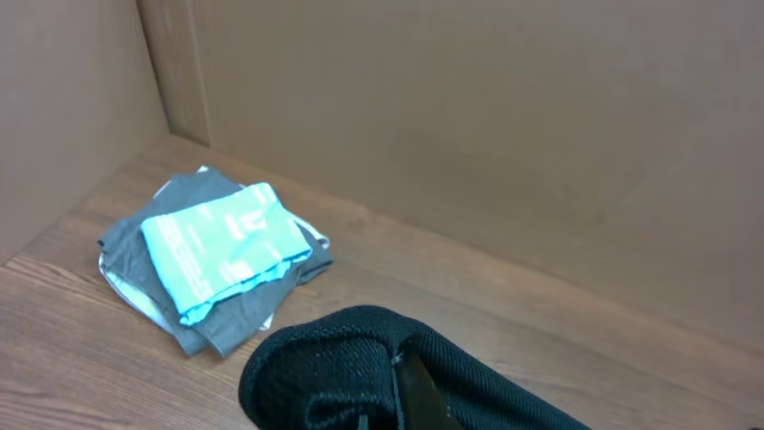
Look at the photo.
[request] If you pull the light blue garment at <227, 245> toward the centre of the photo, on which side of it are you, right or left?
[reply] Right.
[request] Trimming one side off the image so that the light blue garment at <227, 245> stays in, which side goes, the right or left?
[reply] Right.
